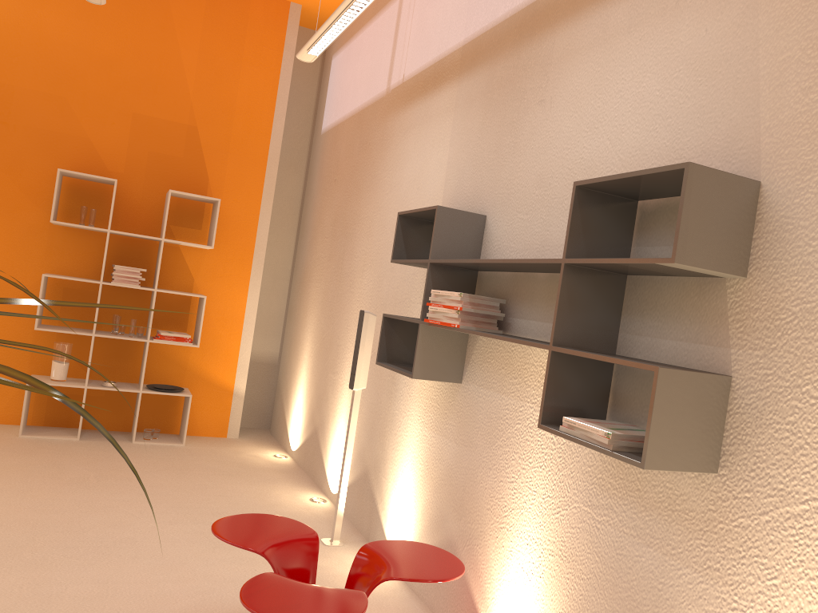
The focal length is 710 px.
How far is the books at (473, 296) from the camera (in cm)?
302.0
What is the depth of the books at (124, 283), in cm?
556.9
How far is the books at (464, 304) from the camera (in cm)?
302.5
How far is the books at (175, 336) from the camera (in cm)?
568.8
